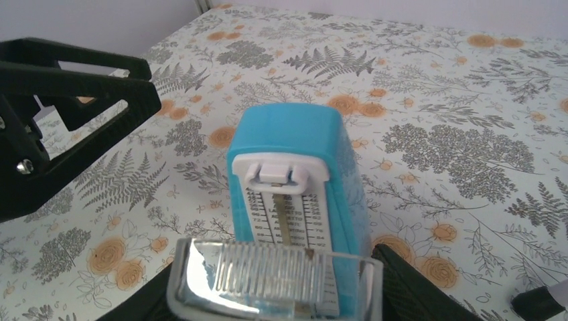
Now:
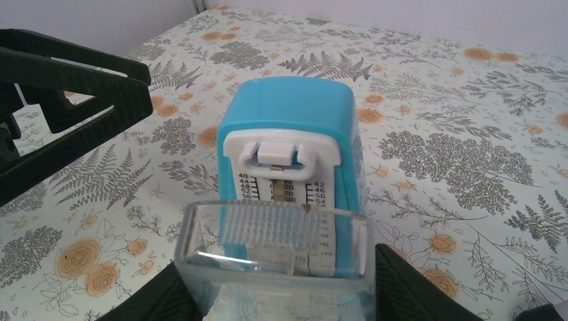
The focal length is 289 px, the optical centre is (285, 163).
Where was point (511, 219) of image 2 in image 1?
[511, 206]
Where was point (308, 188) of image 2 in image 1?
[304, 199]
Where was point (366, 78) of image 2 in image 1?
[369, 72]
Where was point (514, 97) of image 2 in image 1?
[518, 84]
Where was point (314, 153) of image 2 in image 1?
[306, 173]
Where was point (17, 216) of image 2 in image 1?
[49, 219]
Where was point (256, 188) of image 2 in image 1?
[261, 199]
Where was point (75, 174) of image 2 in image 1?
[97, 178]
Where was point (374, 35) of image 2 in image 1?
[376, 26]
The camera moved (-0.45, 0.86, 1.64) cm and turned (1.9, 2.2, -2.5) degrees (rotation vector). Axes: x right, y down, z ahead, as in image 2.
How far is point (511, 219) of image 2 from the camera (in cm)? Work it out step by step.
Match in image 1: (511, 206)
Lens distortion: small
Corrected for the turn = (511, 206) rotated by (-1.9, -2.2, 2.5) degrees = (493, 224)
Parallax in x = 493 - 511 = -18 px
Pixels from centre = 493 - 285 = 208 px
Depth = (focal length * move right - pixels from centre * move ahead) / parallax = (289 * (-0.45) - 208 * 1.64) / (-18) = (-130.05 - 341.12) / (-18) = -471.17 / (-18) = 26.2 cm
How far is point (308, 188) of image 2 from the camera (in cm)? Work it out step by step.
Match in image 1: (304, 199)
Lens distortion: small
Corrected for the turn = (304, 199) rotated by (-1.9, -2.2, 2.5) degrees = (291, 209)
Parallax in y = 209 - 188 = 21 px
Pixels from centre = 209 - 163 = 46 px
Depth = (focal length * move down - pixels from centre * move ahead) / parallax = (289 * 0.86 - 46 * 1.64) / 21 = (248.54 - 75.44) / 21 = 173.1 / 21 = 8.2 cm
